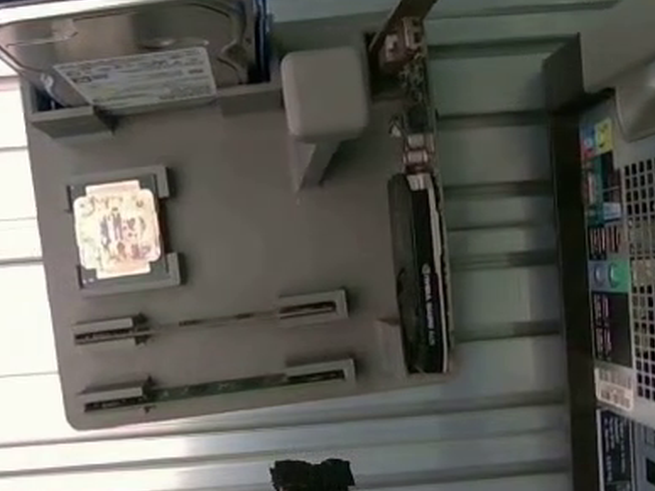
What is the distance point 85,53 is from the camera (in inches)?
9.98

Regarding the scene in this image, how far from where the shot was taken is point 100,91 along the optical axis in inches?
11.91

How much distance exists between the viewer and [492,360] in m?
0.376

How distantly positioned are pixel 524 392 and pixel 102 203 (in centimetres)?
25.3

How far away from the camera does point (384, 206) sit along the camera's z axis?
367mm

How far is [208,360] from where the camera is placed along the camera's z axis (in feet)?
1.165

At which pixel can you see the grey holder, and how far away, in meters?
[228, 233], 0.359 meters

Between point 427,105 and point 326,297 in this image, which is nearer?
point 427,105

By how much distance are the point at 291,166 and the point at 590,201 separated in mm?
157

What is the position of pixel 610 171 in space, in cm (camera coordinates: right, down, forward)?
(13.9, -3.6, 34.1)

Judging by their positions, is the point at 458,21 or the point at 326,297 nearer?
the point at 326,297

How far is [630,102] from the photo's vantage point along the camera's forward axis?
32.1 centimetres

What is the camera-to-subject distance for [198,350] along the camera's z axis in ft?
1.165

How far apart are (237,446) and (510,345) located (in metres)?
0.163

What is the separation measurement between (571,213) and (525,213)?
25mm

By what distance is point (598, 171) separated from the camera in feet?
1.153

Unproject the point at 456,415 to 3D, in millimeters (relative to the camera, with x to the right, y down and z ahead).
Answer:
(72, 96, 374)

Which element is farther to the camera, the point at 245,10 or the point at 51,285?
the point at 51,285
